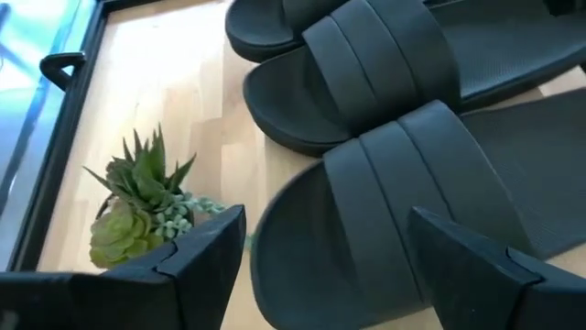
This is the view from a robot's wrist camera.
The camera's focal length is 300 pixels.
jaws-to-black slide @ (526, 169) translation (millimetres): right by 113, up by 1 and forward by 51
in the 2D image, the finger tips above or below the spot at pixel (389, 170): below
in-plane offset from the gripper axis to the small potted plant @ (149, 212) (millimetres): left by 157 and down by 87
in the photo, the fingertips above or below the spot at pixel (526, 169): below
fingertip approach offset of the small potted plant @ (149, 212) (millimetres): 165
